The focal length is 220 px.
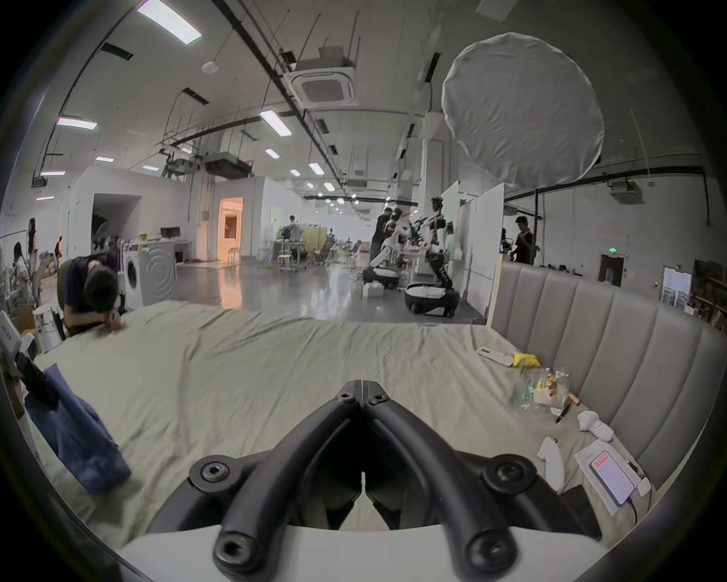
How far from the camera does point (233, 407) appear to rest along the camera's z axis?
385 millimetres

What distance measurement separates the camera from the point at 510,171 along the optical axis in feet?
2.750

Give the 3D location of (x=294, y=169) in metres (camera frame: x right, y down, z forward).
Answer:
(-2.559, -4.467, 6.859)

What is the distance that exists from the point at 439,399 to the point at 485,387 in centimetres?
15.8

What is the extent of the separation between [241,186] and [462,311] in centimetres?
756.0

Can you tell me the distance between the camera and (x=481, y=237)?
2782 mm

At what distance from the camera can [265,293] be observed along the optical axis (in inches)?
135.04

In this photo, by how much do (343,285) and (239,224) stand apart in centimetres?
497.5

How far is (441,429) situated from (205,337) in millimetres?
832

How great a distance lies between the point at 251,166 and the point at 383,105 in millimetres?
4810

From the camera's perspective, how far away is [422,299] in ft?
8.449

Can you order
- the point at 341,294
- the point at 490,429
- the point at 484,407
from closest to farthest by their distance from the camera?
the point at 490,429
the point at 484,407
the point at 341,294

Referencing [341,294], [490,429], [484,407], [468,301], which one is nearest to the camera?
[490,429]

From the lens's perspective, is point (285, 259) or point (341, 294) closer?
point (341, 294)

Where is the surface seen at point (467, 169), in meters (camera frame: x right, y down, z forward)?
(3.325, -3.874, 5.651)

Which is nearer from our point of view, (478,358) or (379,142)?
(478,358)

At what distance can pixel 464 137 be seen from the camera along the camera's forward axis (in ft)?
2.853

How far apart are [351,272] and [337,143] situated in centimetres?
479.2

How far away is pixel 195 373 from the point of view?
45.6 cm

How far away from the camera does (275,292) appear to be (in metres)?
3.527

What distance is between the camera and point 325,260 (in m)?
6.685

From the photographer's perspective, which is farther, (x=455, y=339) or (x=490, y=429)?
(x=455, y=339)

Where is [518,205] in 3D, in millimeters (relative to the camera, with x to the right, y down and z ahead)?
(6668, -3688, 7222)
